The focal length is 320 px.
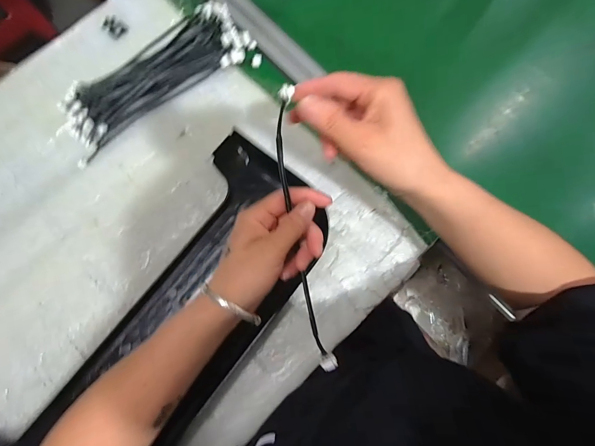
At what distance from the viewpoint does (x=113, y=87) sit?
438 millimetres

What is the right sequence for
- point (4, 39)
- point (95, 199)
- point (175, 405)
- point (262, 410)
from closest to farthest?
point (175, 405)
point (262, 410)
point (95, 199)
point (4, 39)

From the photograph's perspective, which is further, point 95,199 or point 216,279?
point 95,199

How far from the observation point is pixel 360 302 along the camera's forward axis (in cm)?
39.5

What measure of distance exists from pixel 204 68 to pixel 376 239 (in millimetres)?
346

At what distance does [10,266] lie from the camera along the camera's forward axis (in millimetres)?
391

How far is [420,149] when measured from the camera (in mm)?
236

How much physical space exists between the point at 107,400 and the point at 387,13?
2.829 ft

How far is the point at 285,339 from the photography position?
383mm

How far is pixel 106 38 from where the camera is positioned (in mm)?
478

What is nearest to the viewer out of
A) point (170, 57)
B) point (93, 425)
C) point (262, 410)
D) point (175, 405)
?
point (93, 425)

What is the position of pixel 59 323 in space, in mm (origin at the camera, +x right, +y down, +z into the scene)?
(-286, 121, 382)

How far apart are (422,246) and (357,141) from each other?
0.23m

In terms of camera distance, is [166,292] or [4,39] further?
[4,39]

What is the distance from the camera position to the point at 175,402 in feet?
0.89

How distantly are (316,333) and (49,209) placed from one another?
37.8 cm

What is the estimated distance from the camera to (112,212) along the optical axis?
0.41 m

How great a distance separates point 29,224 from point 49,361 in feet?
0.56

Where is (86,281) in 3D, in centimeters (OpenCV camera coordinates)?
(-26.1, 7.2, 39.3)

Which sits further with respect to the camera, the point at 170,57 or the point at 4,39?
the point at 4,39

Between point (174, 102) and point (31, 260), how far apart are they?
0.27 metres

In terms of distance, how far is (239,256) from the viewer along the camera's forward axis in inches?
9.86

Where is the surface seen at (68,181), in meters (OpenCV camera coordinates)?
(-0.308, -0.056, 0.428)
